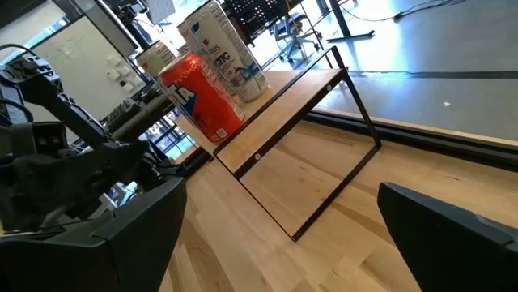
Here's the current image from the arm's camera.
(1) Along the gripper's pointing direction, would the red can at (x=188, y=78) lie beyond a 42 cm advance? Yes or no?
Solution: No
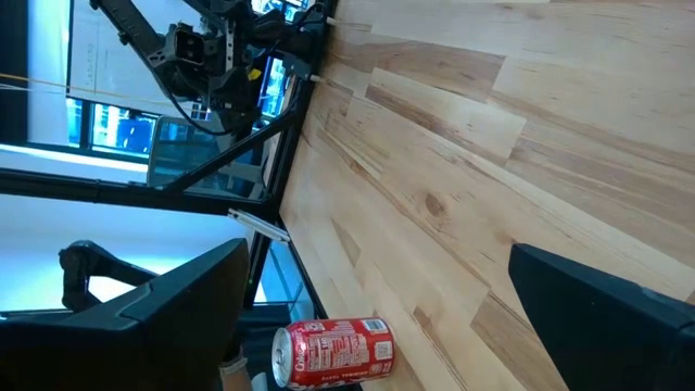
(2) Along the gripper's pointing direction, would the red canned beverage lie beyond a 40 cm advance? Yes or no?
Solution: No
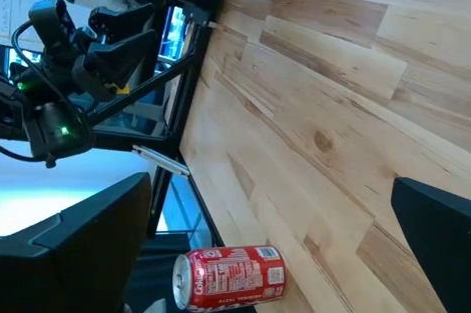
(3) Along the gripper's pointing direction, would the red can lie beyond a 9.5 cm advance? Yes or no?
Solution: Yes
